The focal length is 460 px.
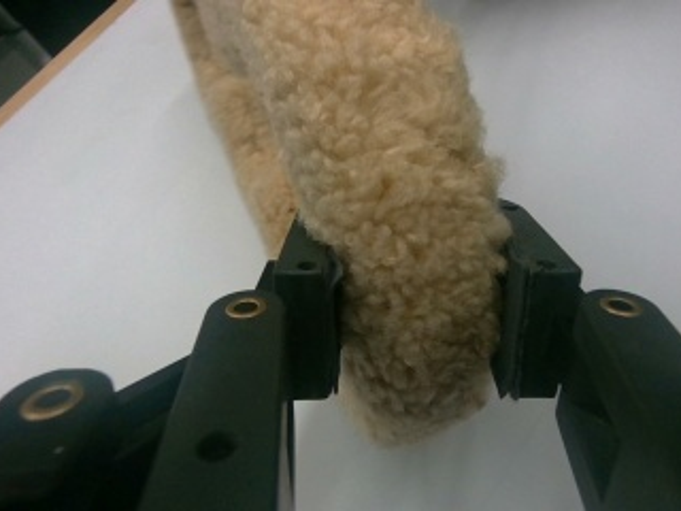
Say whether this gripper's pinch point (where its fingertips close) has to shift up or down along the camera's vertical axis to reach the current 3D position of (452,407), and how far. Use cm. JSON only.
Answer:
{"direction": "down", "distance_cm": 3.8}

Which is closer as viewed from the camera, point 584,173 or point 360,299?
point 360,299

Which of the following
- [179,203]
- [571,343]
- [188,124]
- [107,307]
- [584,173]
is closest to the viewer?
[571,343]

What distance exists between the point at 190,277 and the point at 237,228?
1.26 inches

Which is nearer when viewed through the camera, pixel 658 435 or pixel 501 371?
pixel 658 435

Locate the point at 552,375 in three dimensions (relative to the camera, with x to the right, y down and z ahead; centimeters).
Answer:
(4.1, 2.3, 8.6)

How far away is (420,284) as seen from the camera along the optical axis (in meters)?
0.089

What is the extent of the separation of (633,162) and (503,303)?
0.415ft

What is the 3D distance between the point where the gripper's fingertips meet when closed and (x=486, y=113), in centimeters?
14.0

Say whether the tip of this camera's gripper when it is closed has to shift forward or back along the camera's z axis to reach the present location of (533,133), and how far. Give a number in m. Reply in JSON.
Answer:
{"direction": "forward", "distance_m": 0.094}

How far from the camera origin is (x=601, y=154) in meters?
0.181

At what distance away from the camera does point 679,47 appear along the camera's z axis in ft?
0.655

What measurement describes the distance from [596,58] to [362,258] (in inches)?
7.78

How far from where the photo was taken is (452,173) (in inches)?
3.44

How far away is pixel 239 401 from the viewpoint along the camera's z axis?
0.060m

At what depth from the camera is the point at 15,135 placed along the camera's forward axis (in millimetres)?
394

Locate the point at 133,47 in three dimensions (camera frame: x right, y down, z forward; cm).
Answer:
(-18.1, -18.3, 42.1)

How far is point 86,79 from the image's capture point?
1.355ft

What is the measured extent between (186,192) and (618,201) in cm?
21.6

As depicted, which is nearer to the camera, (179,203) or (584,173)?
(584,173)

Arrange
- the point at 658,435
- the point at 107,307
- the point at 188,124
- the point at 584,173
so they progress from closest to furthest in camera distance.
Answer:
the point at 658,435
the point at 584,173
the point at 107,307
the point at 188,124

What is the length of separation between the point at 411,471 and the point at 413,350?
0.223 ft

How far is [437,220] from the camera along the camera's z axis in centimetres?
8.7

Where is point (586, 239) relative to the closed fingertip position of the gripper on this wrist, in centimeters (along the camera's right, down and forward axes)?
(7.7, -0.1, 5.6)

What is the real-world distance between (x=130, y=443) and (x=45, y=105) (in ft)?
1.421

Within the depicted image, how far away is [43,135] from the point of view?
1.235 feet

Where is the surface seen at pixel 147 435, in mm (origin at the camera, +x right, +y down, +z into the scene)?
(-28, 26, 69)
